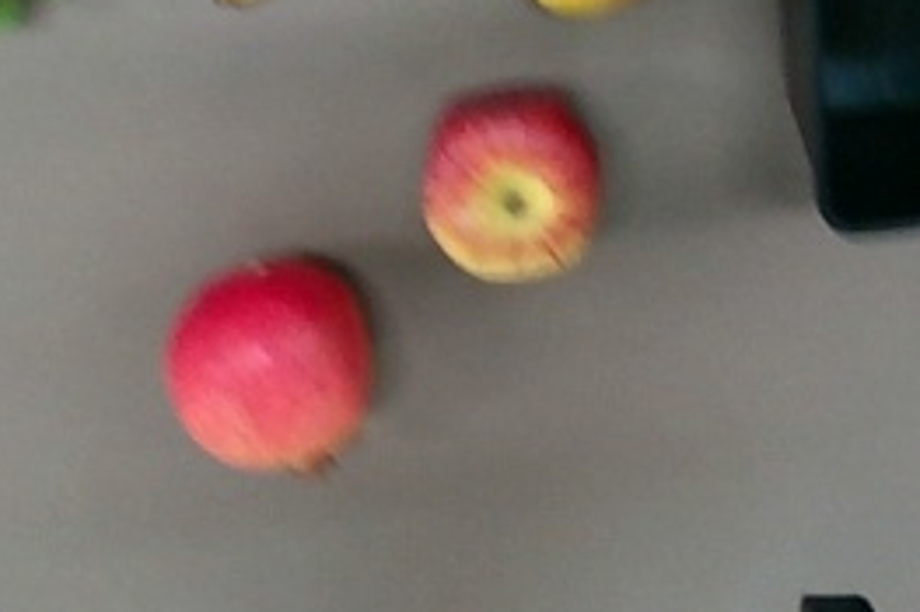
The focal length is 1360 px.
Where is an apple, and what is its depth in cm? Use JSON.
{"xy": [508, 176], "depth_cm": 47.3}
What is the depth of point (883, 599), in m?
0.593
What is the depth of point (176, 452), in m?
0.574
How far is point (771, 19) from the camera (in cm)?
51.8
